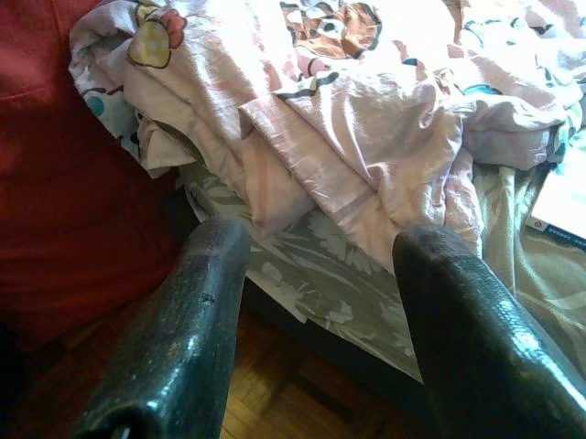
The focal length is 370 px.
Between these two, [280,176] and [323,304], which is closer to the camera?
[280,176]

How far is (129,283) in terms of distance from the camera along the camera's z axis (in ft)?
2.614

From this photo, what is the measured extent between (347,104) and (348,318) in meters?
0.297

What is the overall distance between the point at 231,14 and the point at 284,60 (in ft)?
0.310

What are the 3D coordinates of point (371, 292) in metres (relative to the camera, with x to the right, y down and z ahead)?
(0.100, 0.092, 0.463)

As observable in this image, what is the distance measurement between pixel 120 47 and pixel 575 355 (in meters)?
0.653

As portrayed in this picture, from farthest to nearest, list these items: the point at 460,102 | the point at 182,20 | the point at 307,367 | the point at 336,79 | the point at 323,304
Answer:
the point at 307,367, the point at 323,304, the point at 182,20, the point at 336,79, the point at 460,102

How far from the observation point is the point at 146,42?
18.98 inches

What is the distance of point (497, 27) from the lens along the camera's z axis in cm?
67.0

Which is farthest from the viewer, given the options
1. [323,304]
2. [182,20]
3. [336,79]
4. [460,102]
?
[323,304]

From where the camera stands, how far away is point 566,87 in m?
0.480

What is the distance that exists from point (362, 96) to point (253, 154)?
0.139 meters

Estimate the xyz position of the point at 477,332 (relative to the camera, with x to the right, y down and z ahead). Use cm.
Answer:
(3.1, 1.9, 6.1)

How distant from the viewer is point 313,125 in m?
0.400

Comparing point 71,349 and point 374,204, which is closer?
point 374,204

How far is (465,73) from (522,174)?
166mm

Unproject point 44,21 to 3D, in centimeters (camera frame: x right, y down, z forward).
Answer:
(-32.7, -26.2, 48.9)

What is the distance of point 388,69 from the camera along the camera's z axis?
41.3 cm

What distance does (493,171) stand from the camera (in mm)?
409

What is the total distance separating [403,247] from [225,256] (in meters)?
0.046

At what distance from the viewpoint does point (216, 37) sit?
464 millimetres

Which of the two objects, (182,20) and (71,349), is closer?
(182,20)

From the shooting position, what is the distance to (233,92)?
0.452m
